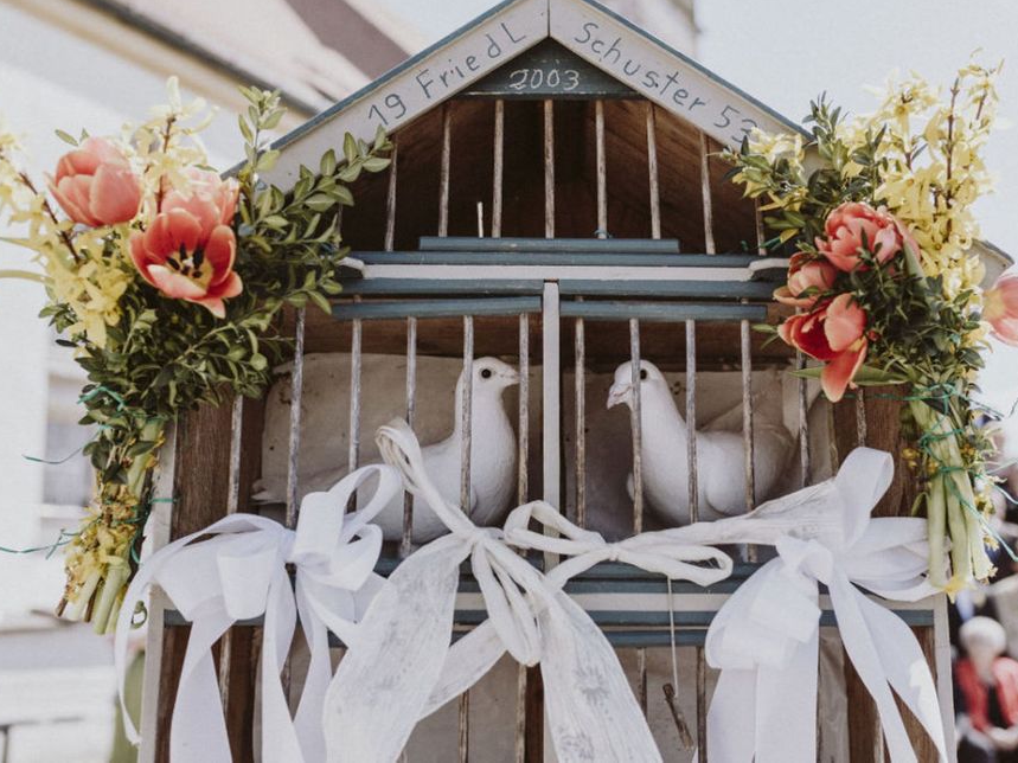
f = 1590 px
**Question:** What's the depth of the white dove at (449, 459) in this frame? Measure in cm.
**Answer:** 147.4 cm

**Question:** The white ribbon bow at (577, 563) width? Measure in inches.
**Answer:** 9.9 in

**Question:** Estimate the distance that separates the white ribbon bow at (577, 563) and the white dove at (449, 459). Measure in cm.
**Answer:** 19.5 cm

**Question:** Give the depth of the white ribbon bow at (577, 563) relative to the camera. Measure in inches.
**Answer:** 52.7 in

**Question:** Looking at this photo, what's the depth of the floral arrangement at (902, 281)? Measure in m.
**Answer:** 1.312 m

